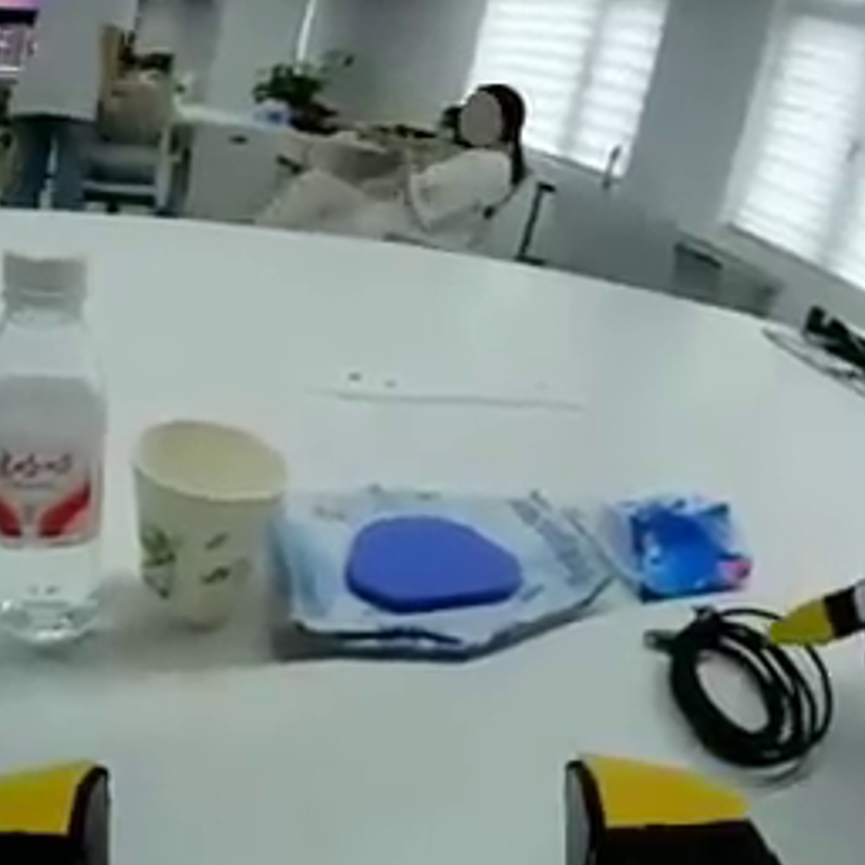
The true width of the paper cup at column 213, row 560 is two inches.
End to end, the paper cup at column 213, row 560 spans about four inches.
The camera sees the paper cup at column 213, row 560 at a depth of twelve inches.
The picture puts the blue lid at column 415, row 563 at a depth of sixteen inches.
